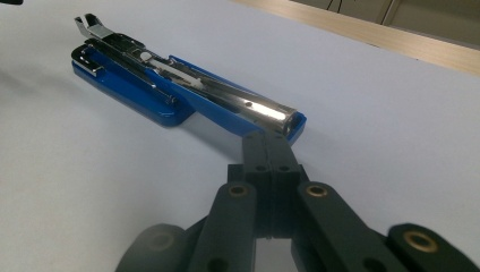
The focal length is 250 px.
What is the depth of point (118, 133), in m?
0.17
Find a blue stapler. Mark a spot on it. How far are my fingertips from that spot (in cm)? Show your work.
Where the fingertips would meet: at (258, 154), depth ≈ 11.2 cm
Blue stapler: at (165, 87), depth ≈ 17.1 cm
Ahead = object depth - fingertip depth = 17.1 - 11.2 = 5.9 cm
Right of the fingertips ≈ -6.0 cm
Down from the fingertips ≈ -4.2 cm
Straight-line distance = √(ahead² + right² + down²) = √(5.9² + (-6.0)² + (-4.2)²) = 9.4 cm
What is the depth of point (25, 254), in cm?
12.3
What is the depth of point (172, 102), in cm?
17.4
